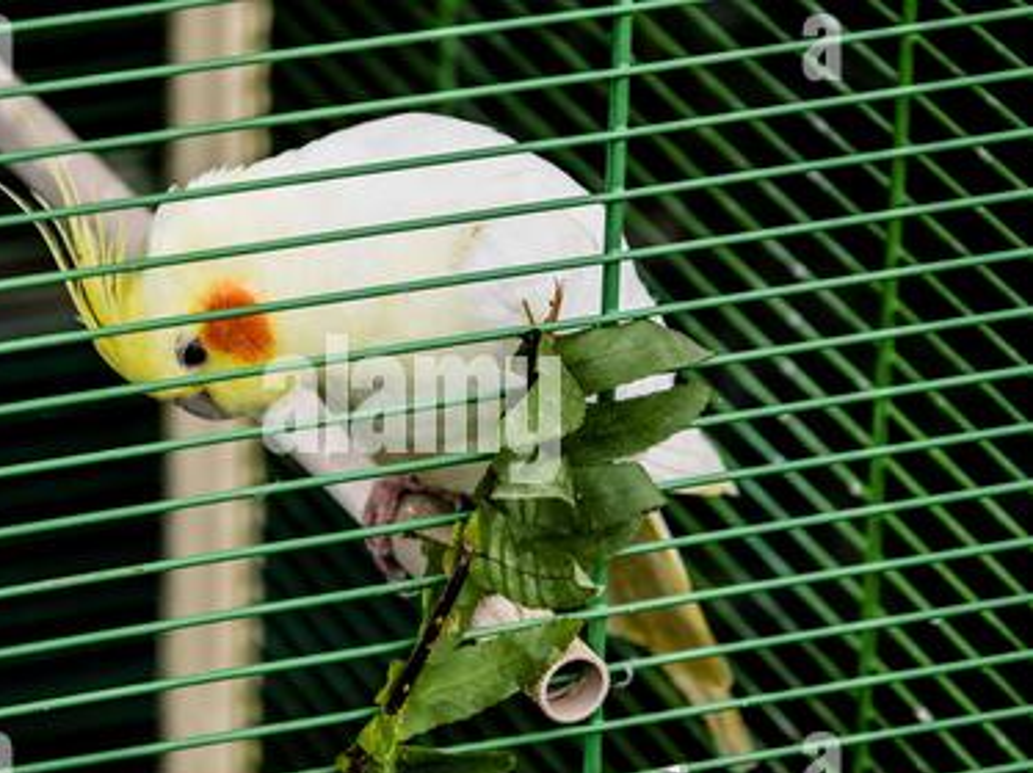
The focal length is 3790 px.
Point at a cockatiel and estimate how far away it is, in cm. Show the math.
Pixel: (385, 313)
Edge pixels: (64, 180), (727, 490)
Size in the image = √((727 − 64)² + (490 − 180)²) = 732 px
Physical size ≈ 17.3 cm
Distance from the camera = focal length × physical size / size in the image = 3790 × 17.3 / 732 = 89.6 cm
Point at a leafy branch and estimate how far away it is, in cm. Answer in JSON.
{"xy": [520, 559], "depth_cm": 77.7}
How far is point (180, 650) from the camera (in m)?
1.168
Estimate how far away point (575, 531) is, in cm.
77.9
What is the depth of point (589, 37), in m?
1.184
